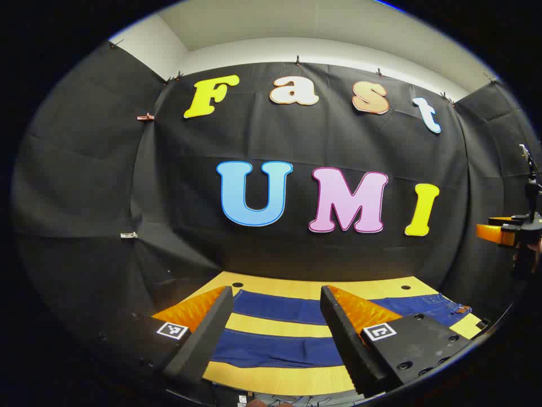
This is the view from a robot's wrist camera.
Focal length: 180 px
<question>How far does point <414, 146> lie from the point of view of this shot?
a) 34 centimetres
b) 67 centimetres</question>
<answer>b)</answer>
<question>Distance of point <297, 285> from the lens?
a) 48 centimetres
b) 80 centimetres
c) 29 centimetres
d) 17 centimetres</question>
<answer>b)</answer>
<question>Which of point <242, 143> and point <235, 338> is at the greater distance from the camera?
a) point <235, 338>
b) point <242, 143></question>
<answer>b)</answer>
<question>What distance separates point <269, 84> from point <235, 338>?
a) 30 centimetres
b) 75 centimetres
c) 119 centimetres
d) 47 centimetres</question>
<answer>c)</answer>
